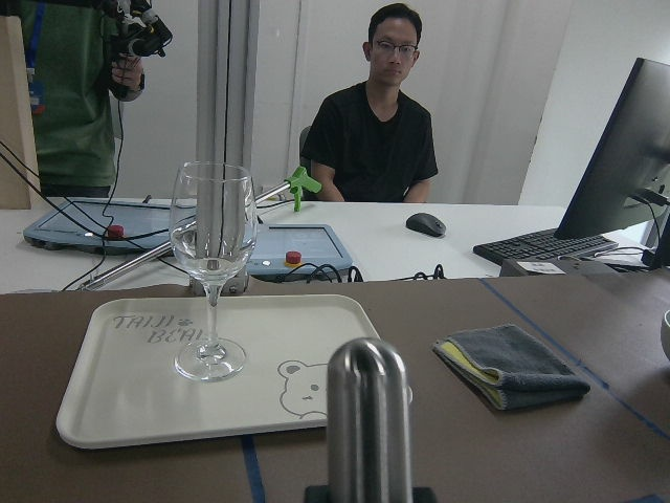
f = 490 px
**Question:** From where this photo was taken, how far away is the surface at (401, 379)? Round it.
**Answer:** 5 in

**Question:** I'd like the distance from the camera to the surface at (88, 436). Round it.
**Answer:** 15 in

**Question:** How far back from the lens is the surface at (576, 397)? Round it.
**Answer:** 20 in

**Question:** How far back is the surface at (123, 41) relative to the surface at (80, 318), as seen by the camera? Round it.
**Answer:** 23 in

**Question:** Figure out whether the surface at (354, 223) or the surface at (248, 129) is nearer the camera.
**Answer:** The surface at (248, 129)

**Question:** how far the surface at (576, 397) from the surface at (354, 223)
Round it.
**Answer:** 32 in

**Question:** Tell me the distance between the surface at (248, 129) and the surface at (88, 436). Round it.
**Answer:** 14 in

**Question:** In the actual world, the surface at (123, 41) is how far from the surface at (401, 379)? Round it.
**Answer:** 49 in

